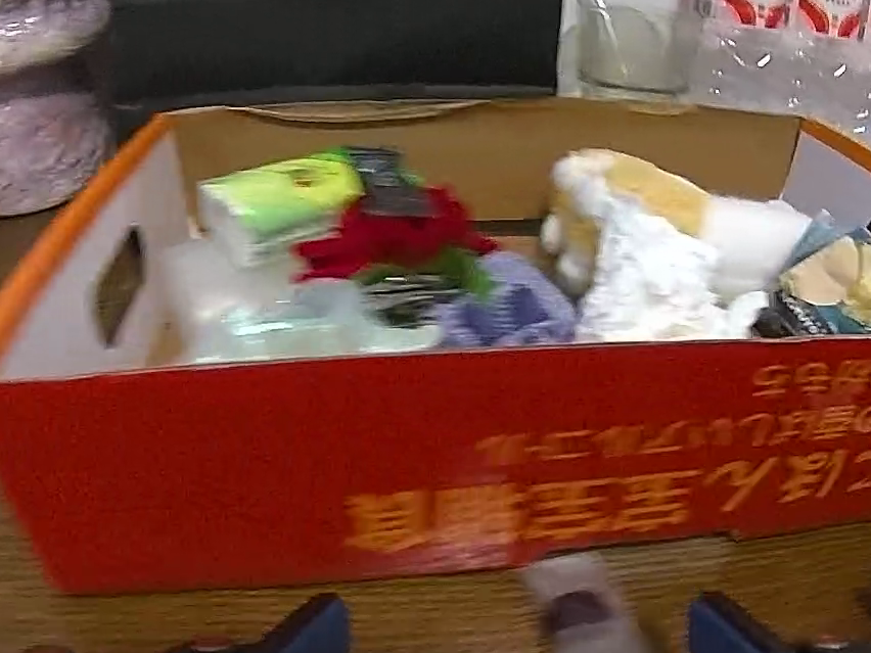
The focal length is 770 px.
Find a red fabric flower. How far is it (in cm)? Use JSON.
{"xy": [367, 239], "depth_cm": 19.7}
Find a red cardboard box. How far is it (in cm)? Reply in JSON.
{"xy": [140, 474], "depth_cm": 15.3}
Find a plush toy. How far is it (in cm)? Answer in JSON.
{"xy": [753, 234], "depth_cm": 28.1}
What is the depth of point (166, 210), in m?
0.303
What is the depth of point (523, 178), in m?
0.366
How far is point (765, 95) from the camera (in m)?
0.497
